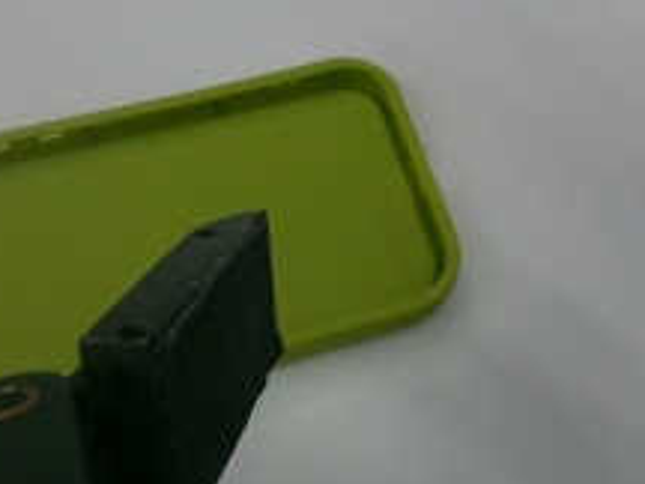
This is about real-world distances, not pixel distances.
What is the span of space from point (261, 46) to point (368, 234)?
70 mm

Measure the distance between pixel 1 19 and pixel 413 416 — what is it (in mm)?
167

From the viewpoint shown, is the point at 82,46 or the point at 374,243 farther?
the point at 82,46

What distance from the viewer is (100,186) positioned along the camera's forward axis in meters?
0.184

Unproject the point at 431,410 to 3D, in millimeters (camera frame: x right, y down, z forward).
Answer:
(26, 40, 154)

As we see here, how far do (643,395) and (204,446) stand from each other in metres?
0.115

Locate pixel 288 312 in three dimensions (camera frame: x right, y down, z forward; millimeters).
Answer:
(-8, 17, 166)

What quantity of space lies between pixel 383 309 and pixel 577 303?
50 mm

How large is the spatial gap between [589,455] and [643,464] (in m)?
0.013

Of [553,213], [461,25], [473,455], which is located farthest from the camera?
[461,25]

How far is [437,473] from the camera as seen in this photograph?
0.486 ft

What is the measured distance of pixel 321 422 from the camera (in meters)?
0.156

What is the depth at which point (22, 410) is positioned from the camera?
0.068 m

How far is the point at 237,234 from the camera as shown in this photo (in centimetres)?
9.1

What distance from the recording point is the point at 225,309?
0.274ft

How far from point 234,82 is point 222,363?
118mm

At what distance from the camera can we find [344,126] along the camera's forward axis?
184 mm

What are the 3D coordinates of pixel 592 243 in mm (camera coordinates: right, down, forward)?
(72, 1, 165)

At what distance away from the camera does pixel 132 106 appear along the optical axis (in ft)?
0.610

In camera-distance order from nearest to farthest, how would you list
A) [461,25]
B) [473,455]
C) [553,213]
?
[473,455] → [553,213] → [461,25]

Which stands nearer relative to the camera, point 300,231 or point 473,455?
point 473,455

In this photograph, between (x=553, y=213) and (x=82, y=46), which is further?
(x=82, y=46)

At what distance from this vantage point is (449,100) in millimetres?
186
